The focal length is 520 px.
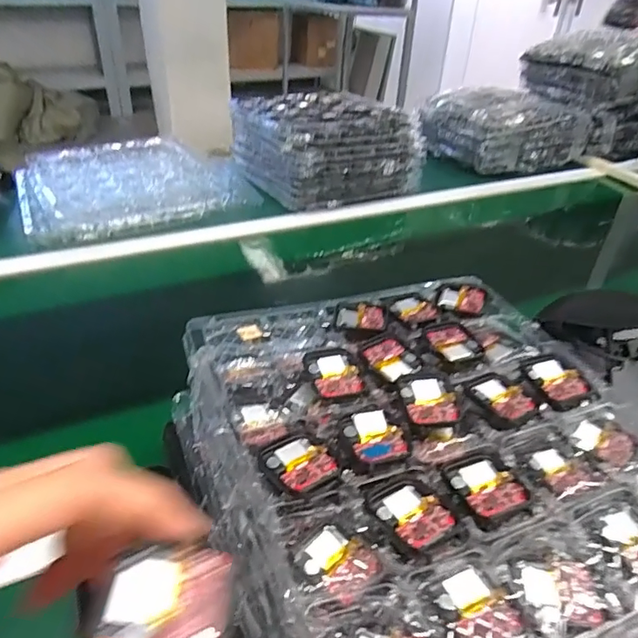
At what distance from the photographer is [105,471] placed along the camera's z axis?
7.31 inches

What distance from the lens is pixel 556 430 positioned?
338 mm

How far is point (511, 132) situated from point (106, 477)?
3.409ft

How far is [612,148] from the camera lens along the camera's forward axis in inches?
46.45

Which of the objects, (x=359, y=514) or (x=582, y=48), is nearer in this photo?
(x=359, y=514)

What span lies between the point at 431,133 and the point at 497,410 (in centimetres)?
95.0

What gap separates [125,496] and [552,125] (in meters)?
1.12

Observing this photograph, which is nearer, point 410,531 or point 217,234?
point 410,531

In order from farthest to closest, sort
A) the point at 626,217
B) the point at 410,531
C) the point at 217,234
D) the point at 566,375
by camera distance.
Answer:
the point at 626,217, the point at 217,234, the point at 566,375, the point at 410,531

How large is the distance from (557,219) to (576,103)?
0.28 metres

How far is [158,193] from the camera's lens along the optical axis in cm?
80.5

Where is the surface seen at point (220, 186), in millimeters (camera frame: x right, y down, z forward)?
(-165, -221, 864)

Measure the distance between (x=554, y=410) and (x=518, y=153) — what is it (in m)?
0.85

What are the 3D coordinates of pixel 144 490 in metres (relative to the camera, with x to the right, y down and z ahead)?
(-0.063, 0.062, 0.187)

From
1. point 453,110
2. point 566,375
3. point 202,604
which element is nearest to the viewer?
point 202,604

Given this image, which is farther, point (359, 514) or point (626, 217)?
point (626, 217)

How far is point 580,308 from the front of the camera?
54.5cm

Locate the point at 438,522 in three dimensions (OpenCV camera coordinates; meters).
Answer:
(0.061, 0.104, 0.265)

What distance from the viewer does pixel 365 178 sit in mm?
895

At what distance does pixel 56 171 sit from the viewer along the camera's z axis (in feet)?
2.87

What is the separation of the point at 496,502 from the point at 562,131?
40.02 inches

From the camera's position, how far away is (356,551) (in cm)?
26.7

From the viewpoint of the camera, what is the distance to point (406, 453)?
302mm
